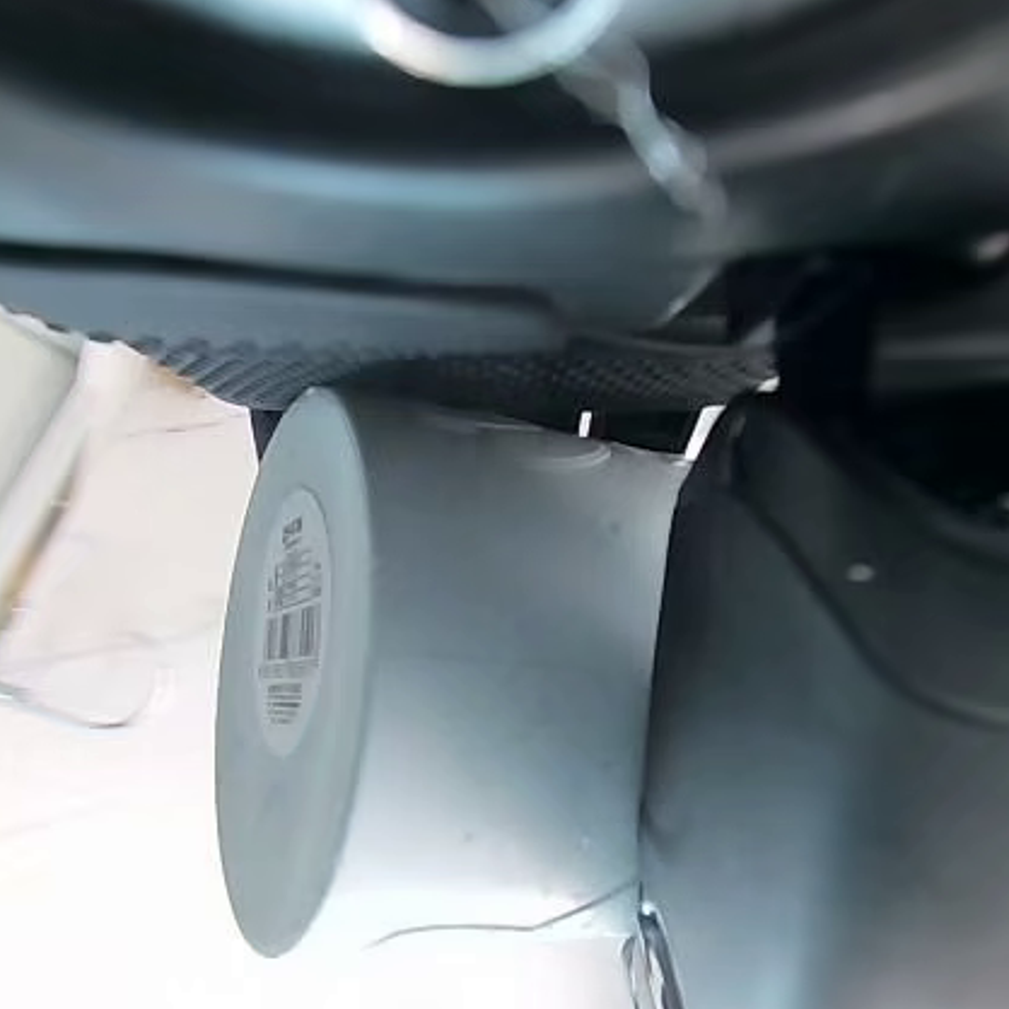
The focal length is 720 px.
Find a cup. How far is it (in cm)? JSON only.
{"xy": [438, 677], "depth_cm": 6.6}
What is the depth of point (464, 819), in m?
0.066
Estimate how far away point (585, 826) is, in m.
0.071
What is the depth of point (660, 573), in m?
0.077
